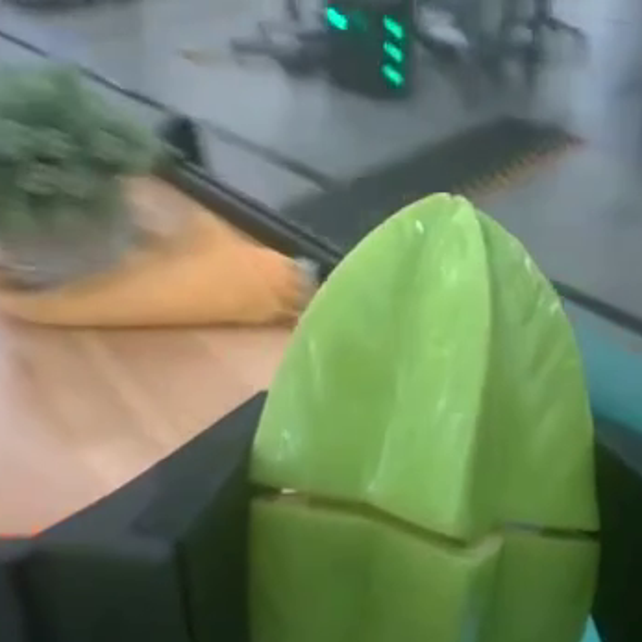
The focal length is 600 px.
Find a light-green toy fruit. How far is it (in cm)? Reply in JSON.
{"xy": [424, 552], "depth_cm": 7.6}
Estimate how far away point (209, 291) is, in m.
0.388
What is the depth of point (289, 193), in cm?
243.7
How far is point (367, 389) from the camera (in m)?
0.084
